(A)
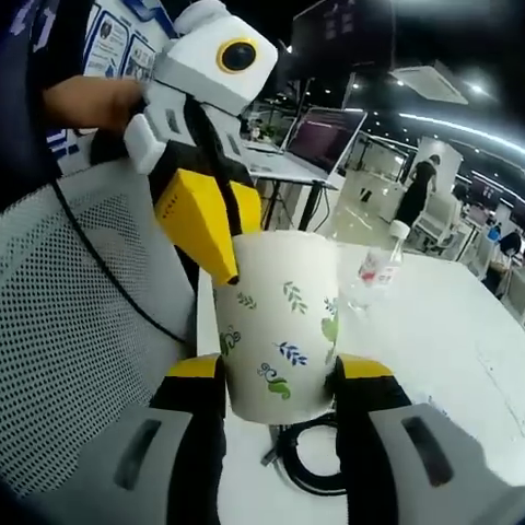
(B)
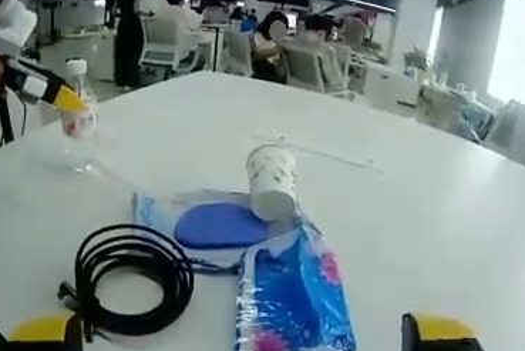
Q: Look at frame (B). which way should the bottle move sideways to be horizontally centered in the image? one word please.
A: Right.
